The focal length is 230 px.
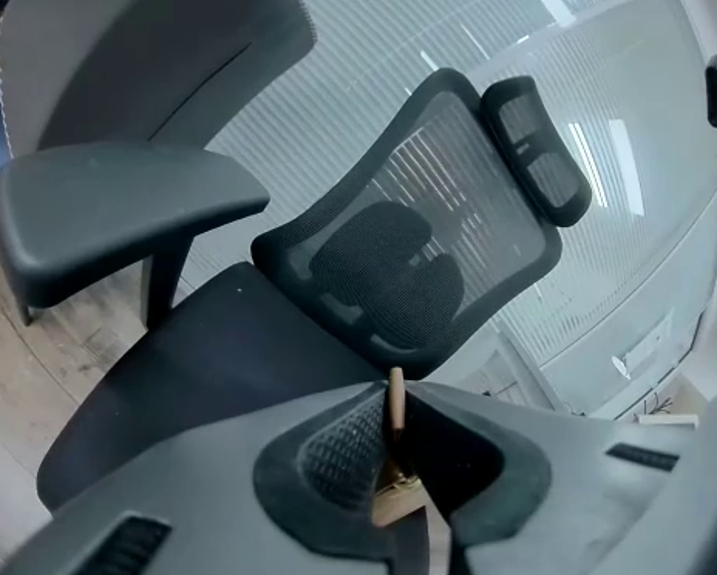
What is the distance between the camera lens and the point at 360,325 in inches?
19.96

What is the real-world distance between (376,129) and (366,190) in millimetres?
237

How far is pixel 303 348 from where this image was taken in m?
0.422

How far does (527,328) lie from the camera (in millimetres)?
744

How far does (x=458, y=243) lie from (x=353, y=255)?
0.216 meters

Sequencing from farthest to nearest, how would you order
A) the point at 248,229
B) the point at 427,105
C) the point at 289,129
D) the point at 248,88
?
the point at 248,229
the point at 289,129
the point at 427,105
the point at 248,88

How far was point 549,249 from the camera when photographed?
463 mm

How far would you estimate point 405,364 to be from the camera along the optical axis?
0.544 metres

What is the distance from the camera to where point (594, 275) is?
2.020 ft

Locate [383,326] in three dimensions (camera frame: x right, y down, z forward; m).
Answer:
(0.054, 0.087, 0.504)

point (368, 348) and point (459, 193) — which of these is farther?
point (368, 348)

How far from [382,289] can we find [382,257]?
6.8 cm

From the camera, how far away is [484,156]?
39.4cm

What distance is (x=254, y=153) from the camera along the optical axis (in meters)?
0.535

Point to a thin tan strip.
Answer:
(396,401)

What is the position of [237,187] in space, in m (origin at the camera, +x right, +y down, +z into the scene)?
(-0.119, -0.093, 0.205)

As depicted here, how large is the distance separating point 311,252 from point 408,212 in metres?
0.194

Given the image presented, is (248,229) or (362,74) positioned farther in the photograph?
(248,229)
